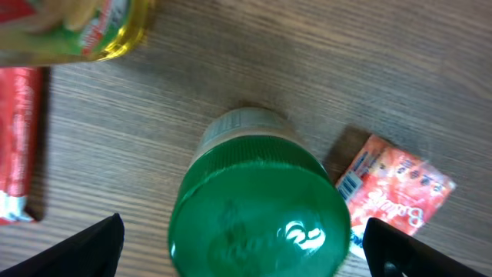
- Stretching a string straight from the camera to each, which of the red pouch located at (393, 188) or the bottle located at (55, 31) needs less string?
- the bottle
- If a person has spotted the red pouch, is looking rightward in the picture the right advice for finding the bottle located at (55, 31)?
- no
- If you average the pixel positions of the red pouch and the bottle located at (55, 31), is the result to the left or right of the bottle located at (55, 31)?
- right
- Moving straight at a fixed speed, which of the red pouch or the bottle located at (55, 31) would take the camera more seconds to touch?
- the red pouch
